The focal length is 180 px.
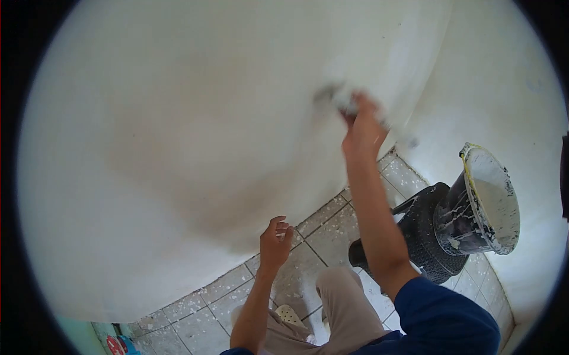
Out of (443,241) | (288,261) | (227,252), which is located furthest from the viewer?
(288,261)

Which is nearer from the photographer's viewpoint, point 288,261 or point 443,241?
point 443,241

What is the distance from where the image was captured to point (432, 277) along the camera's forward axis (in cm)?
39.6

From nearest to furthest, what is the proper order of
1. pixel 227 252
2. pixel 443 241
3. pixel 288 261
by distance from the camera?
1. pixel 443 241
2. pixel 227 252
3. pixel 288 261

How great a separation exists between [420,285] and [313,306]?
65.4 centimetres

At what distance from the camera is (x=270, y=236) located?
0.407 meters

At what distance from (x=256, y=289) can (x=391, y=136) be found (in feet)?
3.855

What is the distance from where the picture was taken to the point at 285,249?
392 millimetres

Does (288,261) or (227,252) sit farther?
(288,261)

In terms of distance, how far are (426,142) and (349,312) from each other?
0.950 m

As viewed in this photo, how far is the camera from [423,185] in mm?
1026

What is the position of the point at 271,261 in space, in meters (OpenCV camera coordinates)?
(-0.057, 0.187, 0.365)

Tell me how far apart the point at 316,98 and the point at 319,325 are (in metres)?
0.863

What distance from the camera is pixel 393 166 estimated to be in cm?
108.6

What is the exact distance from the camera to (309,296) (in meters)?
0.696

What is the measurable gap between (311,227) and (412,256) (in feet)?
1.739

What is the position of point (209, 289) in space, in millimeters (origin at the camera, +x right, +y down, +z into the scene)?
(-427, 552, 684)

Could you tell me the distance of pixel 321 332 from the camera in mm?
569

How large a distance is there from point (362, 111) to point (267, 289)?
1.287 feet

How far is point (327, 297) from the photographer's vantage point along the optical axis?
0.456 metres

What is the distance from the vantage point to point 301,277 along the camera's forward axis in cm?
74.6

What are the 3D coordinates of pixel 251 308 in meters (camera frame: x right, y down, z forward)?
(-0.100, 0.289, 0.311)
